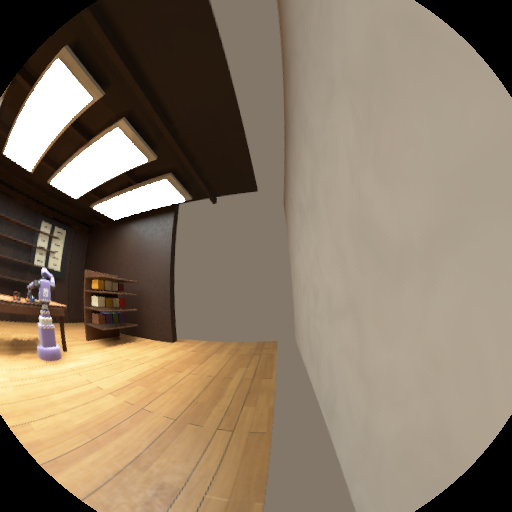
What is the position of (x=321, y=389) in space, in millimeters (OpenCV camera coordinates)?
(531, 1081, 1124)

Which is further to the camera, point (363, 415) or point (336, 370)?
point (336, 370)

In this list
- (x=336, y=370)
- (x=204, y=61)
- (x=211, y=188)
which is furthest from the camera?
(x=211, y=188)

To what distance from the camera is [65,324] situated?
3.019m

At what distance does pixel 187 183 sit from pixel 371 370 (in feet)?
13.990

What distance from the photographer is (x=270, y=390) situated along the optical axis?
1528 mm

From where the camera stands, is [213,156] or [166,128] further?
[213,156]

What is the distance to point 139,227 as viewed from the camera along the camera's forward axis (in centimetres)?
421.8

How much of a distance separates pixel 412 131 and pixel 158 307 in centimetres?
455.5

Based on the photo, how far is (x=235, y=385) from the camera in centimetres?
167.4

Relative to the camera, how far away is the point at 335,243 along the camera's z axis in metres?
0.867

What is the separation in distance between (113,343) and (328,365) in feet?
13.245

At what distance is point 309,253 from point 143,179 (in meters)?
3.744

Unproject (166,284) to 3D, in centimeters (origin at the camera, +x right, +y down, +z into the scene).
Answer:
(-204.2, 65.0, 376.1)

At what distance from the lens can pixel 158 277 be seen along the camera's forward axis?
3824 millimetres

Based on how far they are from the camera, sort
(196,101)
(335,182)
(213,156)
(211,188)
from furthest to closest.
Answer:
(211,188)
(213,156)
(196,101)
(335,182)

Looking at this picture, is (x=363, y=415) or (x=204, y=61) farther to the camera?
(x=204, y=61)

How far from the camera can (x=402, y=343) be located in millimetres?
315

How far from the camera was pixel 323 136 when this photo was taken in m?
0.751

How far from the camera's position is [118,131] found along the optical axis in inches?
62.51

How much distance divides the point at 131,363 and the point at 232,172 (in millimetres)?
3937

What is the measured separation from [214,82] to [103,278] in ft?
12.898

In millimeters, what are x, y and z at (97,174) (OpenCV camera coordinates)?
(-2988, -1537, 2240)
